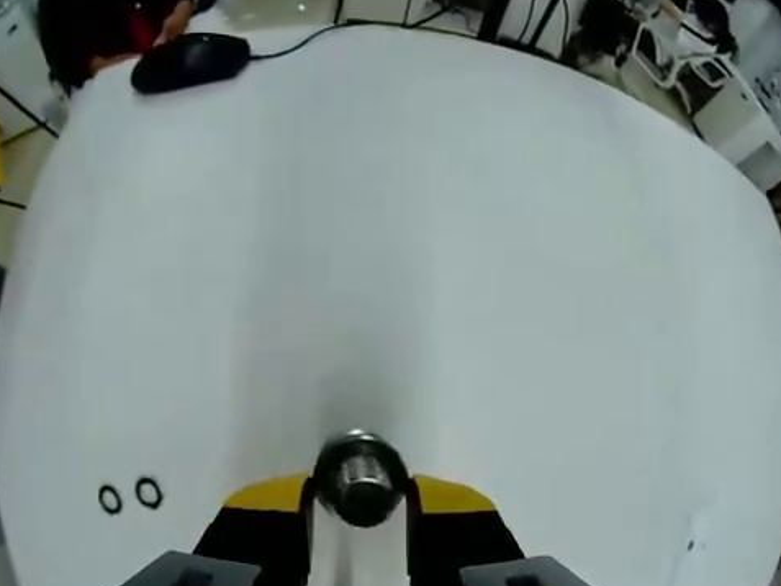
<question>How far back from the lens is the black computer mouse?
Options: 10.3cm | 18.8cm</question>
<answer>18.8cm</answer>
